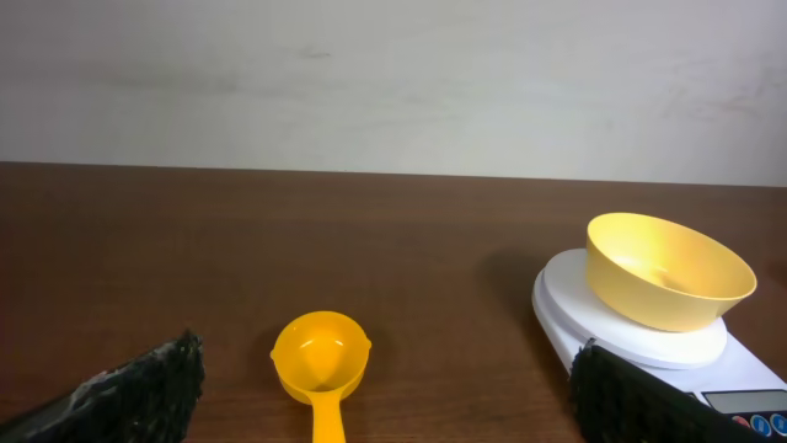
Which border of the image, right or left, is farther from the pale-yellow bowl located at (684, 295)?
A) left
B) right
A
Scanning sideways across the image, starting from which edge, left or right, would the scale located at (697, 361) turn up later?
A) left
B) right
A
